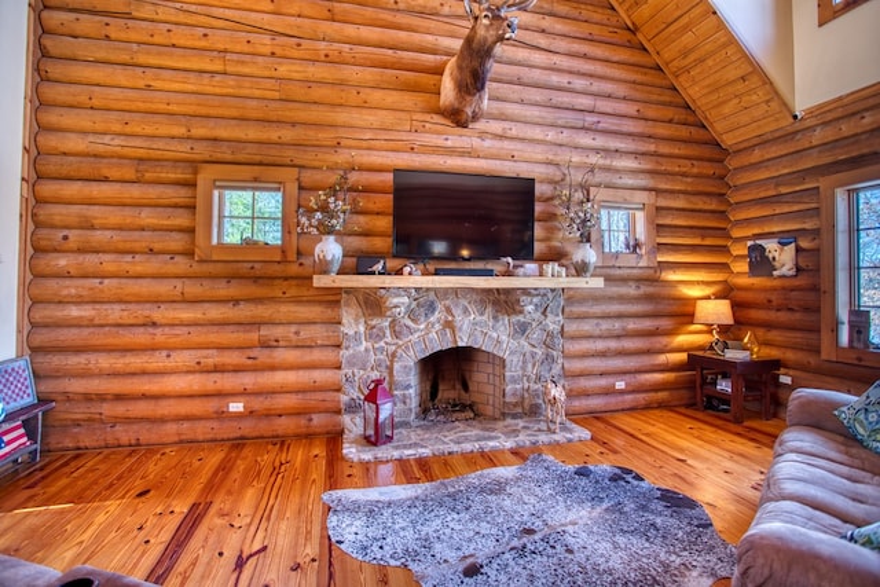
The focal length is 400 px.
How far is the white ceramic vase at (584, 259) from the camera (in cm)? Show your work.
Endpoints: (584, 242), (584, 277)
Physical size ≈ 34.6 cm
Apparent size = 277 - 242 = 35 px
Distance from the camera = focal length · physical size / apparent size = 400 · 34.6 / 35 = 395.4 cm
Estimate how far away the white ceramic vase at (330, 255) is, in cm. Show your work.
Endpoints: (328, 234), (328, 275)
Physical size ≈ 33.9 cm
Apparent size = 275 - 234 = 41 px
Distance from the camera = focal length · physical size / apparent size = 400 · 33.9 / 41 = 330.7 cm
